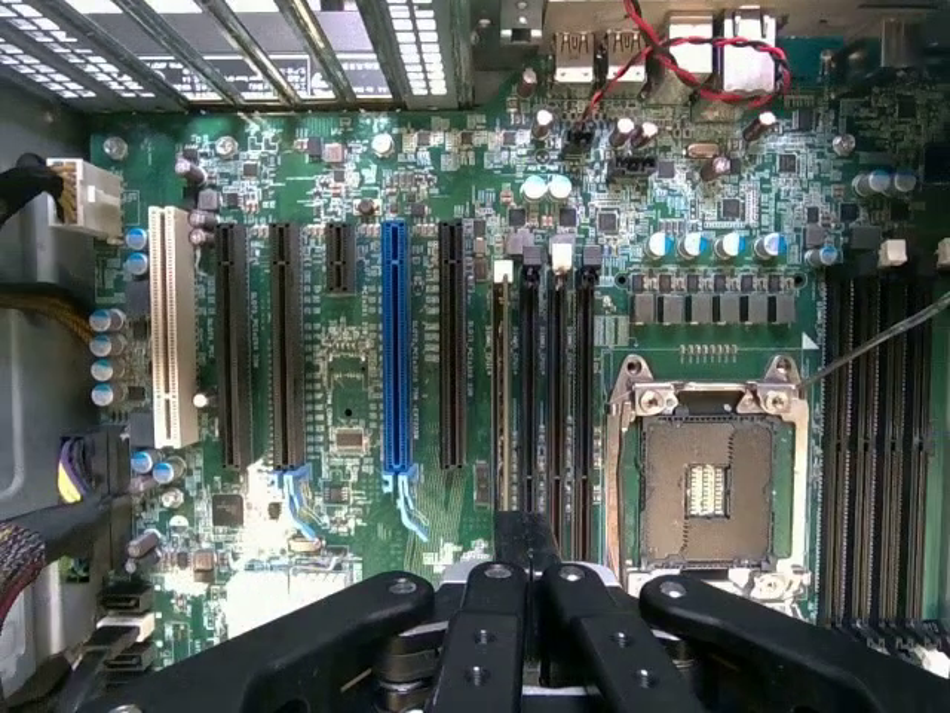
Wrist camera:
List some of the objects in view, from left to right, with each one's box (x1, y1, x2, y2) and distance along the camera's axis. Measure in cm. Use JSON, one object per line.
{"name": "cylindrical capacitor", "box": [89, 334, 128, 358], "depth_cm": 20.9}
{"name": "cylindrical capacitor", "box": [89, 307, 126, 333], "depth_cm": 20.9}
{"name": "cylindrical capacitor", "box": [125, 227, 148, 251], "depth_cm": 20.7}
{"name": "cylindrical capacitor", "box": [131, 449, 162, 475], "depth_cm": 21.2}
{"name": "white PCI slot", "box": [148, 206, 199, 449], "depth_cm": 20.2}
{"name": "cylindrical capacitor", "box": [151, 456, 187, 486], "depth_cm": 21.2}
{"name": "cylindrical capacitor", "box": [174, 156, 208, 186], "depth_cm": 20.3}
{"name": "black PCIe slot", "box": [214, 224, 252, 469], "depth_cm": 20.6}
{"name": "black PCIe slot", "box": [269, 223, 306, 468], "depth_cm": 21.0}
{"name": "black PCIe slot", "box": [439, 221, 468, 469], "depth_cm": 21.0}
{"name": "cylindrical capacitor", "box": [531, 108, 555, 140], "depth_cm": 20.1}
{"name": "cylindrical capacitor", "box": [609, 117, 637, 149], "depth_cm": 20.1}
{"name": "cylindrical capacitor", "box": [644, 232, 671, 260], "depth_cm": 20.7}
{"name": "cylindrical capacitor", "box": [677, 232, 705, 260], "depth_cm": 20.7}
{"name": "cylindrical capacitor", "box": [699, 156, 730, 183], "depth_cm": 20.3}
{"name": "cylindrical capacitor", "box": [714, 232, 744, 260], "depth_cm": 20.7}
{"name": "cylindrical capacitor", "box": [742, 111, 778, 143], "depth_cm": 20.1}
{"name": "cylindrical capacitor", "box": [753, 232, 784, 261], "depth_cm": 20.7}
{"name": "cylindrical capacitor", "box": [805, 245, 839, 269], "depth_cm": 20.7}
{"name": "cylindrical capacitor", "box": [852, 169, 891, 198], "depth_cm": 20.6}

